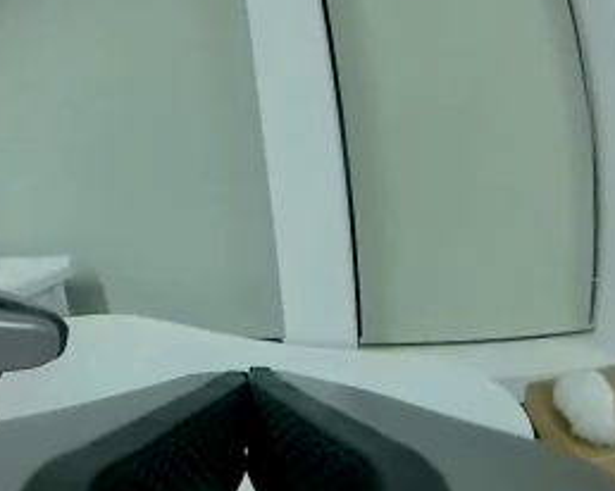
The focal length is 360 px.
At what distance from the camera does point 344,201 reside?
97.6 cm

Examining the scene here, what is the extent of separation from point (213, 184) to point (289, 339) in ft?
1.835

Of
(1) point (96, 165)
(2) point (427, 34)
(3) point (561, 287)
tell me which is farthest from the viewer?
(1) point (96, 165)

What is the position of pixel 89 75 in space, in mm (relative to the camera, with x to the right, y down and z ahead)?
(-838, -650, 1134)

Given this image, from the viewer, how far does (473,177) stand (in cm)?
104.7

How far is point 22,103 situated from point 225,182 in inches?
41.76

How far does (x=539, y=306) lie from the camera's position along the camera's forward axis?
1109 millimetres

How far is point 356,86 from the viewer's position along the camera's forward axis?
40.71 inches

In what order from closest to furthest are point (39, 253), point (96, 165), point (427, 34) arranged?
point (427, 34)
point (96, 165)
point (39, 253)

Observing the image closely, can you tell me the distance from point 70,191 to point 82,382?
79.3 centimetres

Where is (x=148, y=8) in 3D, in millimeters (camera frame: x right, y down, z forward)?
(-555, -849, 1039)

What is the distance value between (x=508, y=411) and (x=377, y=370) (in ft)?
1.170

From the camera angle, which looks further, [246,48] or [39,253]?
[39,253]

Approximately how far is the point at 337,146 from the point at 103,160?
90.3cm

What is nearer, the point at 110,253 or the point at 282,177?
the point at 282,177

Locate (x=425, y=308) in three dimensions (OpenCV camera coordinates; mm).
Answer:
(383, 208, 1174)

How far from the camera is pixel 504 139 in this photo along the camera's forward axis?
3.293 ft

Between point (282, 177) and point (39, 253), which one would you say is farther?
point (39, 253)

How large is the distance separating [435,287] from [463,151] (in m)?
0.429

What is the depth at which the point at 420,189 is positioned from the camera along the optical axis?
1.083 m

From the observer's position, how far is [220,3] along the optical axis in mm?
1006

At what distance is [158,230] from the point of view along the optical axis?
1242 mm

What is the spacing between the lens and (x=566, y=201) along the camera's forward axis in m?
1.017
